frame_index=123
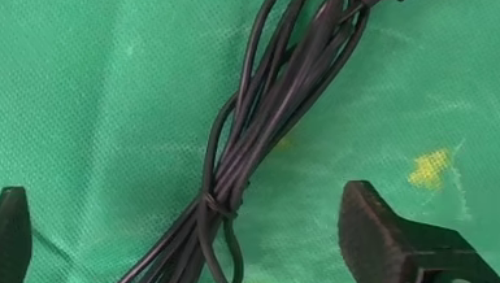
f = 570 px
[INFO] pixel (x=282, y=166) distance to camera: 18.3cm.
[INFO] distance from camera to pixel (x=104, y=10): 16.1cm.
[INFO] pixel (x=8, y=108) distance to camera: 15.6cm.
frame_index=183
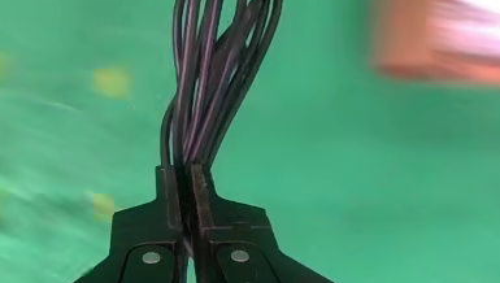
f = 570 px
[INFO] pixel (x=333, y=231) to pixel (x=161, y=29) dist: 13.9cm.
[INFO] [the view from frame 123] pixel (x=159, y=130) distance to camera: 17.0cm.
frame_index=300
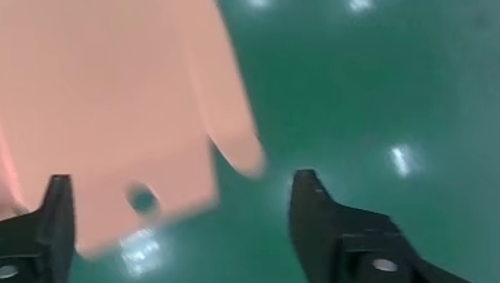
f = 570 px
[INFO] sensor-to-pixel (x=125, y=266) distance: 46.3cm.
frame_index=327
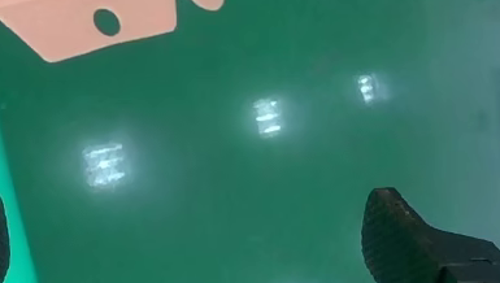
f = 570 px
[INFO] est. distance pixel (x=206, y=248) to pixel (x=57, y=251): 19.2cm.
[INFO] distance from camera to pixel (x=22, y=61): 44.3cm.
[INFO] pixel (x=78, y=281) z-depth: 47.4cm.
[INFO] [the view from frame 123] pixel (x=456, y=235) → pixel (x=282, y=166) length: 6.2cm.
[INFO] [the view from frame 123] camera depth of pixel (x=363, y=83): 18.6cm.
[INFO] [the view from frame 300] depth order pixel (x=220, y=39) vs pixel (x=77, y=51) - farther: Pixel (x=220, y=39).
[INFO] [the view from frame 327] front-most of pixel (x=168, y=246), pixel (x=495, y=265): Pixel (x=495, y=265).
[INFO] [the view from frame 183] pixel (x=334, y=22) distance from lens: 29.9cm.
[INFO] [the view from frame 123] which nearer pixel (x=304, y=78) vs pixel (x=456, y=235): Pixel (x=456, y=235).
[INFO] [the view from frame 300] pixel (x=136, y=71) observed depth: 43.4cm.
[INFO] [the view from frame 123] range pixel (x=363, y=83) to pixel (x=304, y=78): 3.1cm.
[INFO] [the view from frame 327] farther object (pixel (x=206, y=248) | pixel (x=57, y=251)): Pixel (x=206, y=248).
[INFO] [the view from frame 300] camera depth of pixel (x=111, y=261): 45.2cm.
